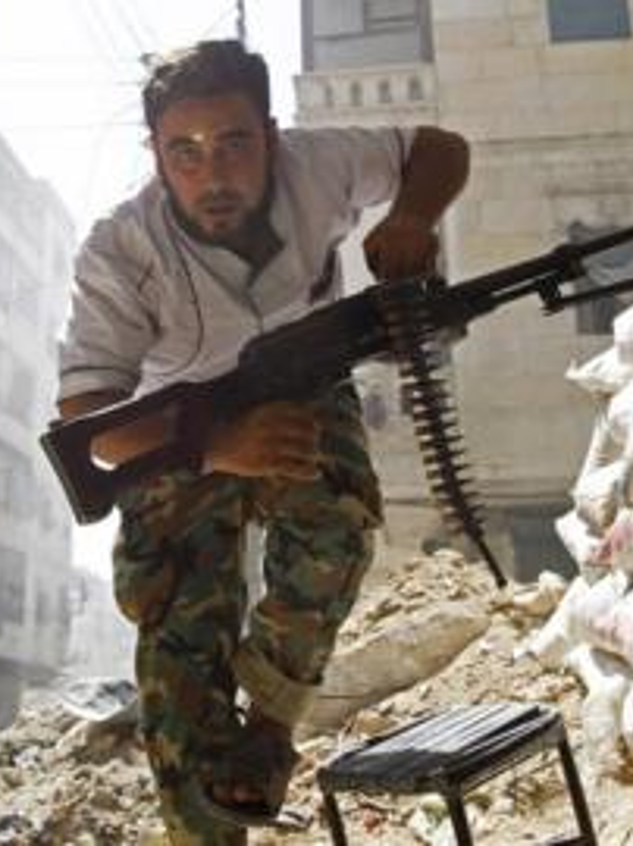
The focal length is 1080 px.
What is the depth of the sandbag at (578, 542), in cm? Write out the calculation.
Opposite edges: (562, 515), (598, 564)
Physical size ≈ 21.7 cm
Size in pixels = √((598 − 562)² + (564 − 515)²) = 61 px
Depth = focal length × physical size ÷ size in pixels = 1080 × 21.7 ÷ 61 = 384.2 cm
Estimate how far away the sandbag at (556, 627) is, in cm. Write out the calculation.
Opposite edges: (587, 581), (538, 662)
Physical size ≈ 35.4 cm
Size in pixels = √((587 − 538)² + (662 − 581)²) = 95 px
Depth = focal length × physical size ÷ size in pixels = 1080 × 35.4 ÷ 95 = 402.4 cm
